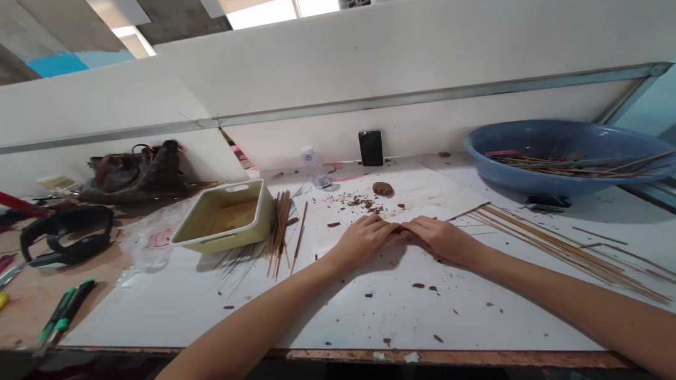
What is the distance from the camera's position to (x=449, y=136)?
2.204 feet

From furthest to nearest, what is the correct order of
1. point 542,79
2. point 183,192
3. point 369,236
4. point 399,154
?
1. point 183,192
2. point 399,154
3. point 542,79
4. point 369,236

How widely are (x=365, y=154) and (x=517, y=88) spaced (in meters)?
0.469

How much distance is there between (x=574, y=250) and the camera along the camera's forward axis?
0.343 metres

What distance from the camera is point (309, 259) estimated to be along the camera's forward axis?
43.6 centimetres

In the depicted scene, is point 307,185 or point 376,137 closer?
point 376,137

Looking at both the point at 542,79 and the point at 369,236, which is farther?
the point at 542,79

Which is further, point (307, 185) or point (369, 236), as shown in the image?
point (307, 185)

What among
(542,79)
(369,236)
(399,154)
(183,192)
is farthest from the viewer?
(183,192)

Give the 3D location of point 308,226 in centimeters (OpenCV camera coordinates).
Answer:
(-7.4, 12.6, 52.0)

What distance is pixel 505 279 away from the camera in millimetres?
295

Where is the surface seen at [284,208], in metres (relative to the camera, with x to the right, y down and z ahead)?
(-0.158, 0.075, 0.603)

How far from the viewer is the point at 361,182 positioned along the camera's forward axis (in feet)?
2.119

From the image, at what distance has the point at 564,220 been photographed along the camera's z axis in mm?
398

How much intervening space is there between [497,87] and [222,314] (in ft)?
3.042

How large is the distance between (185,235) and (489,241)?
0.746 metres

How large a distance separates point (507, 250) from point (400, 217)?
0.222m

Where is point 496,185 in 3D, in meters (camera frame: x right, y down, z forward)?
(0.452, -0.017, 0.522)

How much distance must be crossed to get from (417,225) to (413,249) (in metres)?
0.083

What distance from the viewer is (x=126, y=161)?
849mm

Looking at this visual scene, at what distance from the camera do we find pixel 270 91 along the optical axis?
0.582 metres

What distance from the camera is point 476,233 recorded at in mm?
408

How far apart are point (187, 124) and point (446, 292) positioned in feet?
2.998
